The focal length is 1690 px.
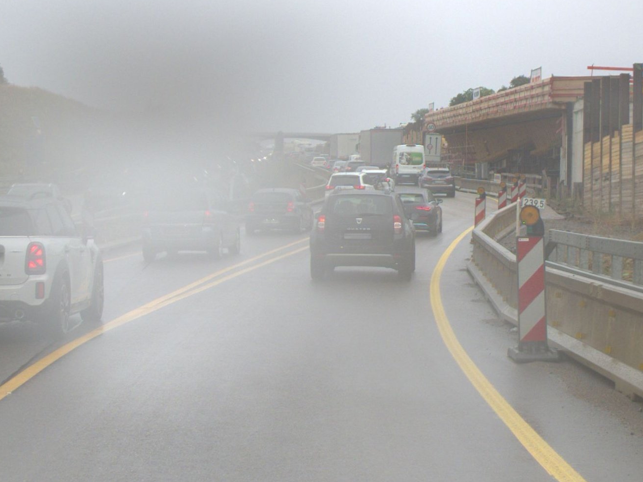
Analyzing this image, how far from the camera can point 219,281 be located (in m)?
29.4

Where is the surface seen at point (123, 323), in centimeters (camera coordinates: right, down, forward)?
(-240, 100, 2044)

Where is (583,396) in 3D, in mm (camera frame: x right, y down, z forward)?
(2114, 1248, 13673)

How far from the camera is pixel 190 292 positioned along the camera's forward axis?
26513mm

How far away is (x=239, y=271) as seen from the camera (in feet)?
107

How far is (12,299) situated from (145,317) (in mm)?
4543

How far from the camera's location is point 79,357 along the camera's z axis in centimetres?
1687

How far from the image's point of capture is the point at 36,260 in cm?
1721

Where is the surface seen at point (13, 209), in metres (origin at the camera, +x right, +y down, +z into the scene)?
(-3.17, -0.32, 17.30)

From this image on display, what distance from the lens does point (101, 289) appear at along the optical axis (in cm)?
1980

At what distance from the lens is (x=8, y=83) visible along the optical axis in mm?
17161

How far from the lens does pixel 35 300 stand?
1714 cm

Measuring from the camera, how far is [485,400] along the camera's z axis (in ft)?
53.9
